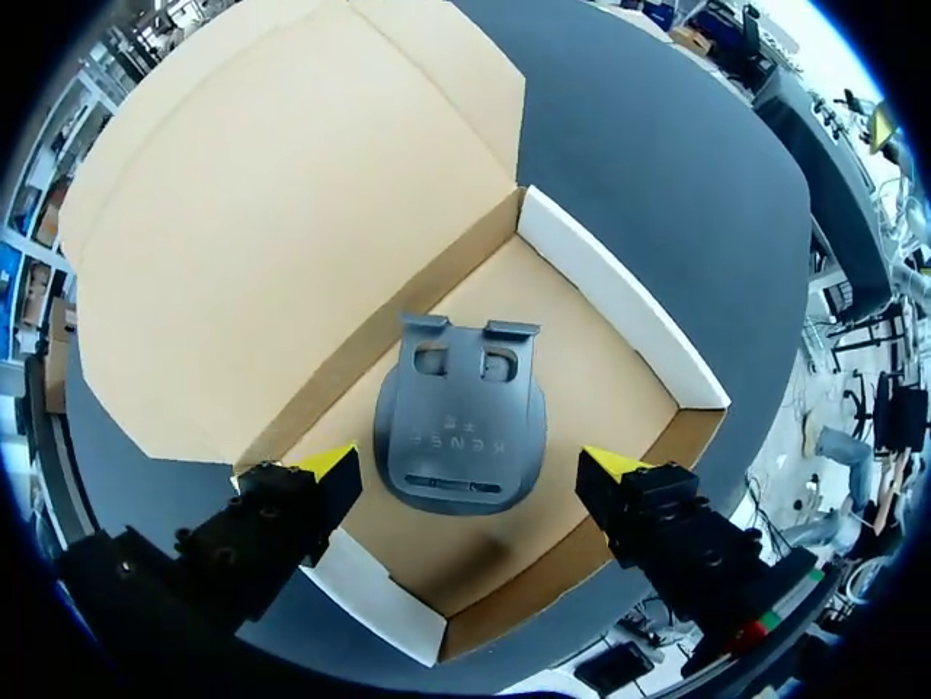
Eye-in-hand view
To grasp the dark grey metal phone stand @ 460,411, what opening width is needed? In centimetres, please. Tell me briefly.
Measured across, the dark grey metal phone stand @ 460,411 comes to 8.0 cm.
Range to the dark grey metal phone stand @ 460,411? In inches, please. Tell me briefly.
The dark grey metal phone stand @ 460,411 is at a depth of 4.7 in.
